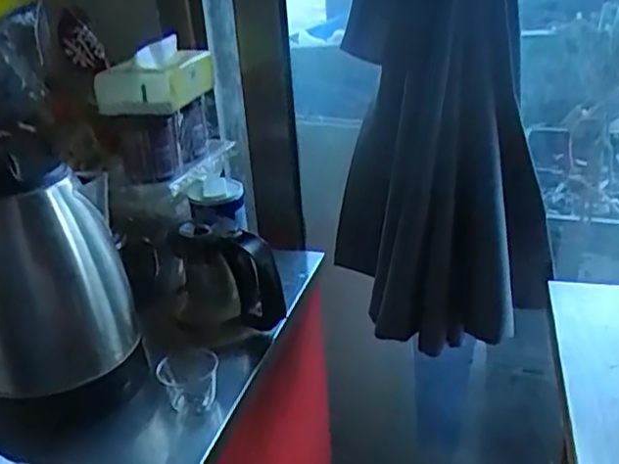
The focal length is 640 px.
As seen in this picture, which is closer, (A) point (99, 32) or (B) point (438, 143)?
(B) point (438, 143)

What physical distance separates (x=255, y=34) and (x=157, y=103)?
0.141 meters

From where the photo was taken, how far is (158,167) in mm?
695

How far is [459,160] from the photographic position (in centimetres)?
51.1

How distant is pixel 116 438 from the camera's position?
0.628 metres

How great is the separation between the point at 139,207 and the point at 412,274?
1.046 ft

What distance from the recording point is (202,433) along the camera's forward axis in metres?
0.598

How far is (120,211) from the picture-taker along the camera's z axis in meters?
0.730

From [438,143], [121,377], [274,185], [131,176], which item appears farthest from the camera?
[274,185]

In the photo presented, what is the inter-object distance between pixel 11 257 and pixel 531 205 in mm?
506

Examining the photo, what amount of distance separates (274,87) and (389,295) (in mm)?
289

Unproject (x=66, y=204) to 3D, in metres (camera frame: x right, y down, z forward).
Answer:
(-0.208, -0.024, 0.552)

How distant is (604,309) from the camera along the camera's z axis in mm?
606

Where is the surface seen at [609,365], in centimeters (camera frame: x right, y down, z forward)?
(25.0, 11.1, 53.2)

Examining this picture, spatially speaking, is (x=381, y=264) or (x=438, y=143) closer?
(x=438, y=143)

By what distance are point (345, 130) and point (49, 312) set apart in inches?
21.99

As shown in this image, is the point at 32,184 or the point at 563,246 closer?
the point at 32,184

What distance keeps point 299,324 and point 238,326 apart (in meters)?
0.156

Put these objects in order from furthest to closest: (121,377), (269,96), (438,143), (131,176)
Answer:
(269,96), (131,176), (121,377), (438,143)

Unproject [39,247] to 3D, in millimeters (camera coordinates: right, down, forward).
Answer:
(-228, 13, 546)

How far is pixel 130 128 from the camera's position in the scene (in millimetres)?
684

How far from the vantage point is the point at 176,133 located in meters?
0.710

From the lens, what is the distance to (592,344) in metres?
0.559
